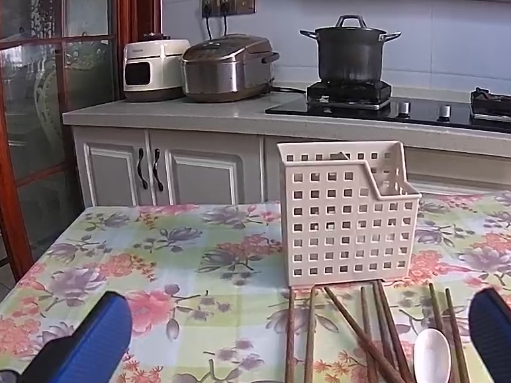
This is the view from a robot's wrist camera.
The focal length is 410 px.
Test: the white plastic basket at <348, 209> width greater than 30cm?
No.
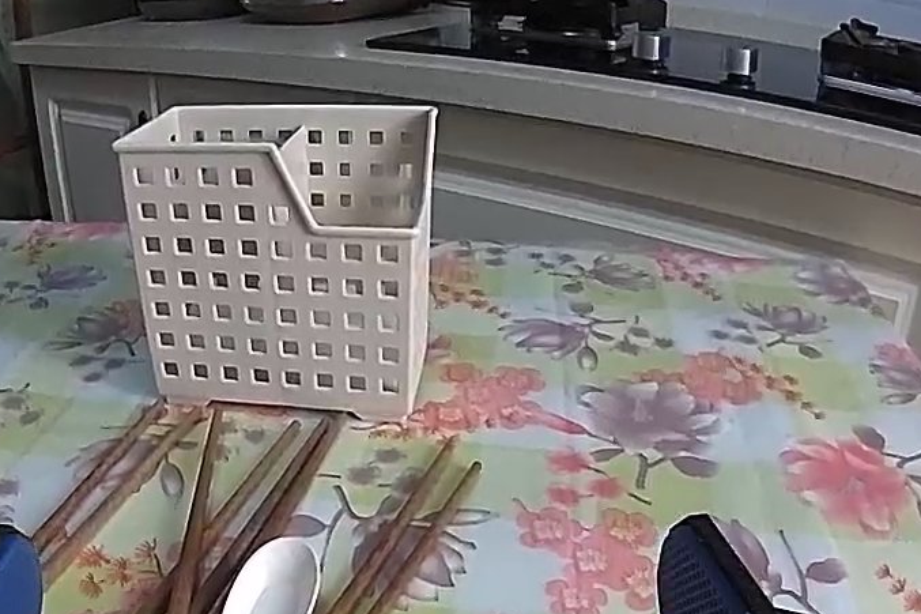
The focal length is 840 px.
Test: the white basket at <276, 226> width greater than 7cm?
Yes.
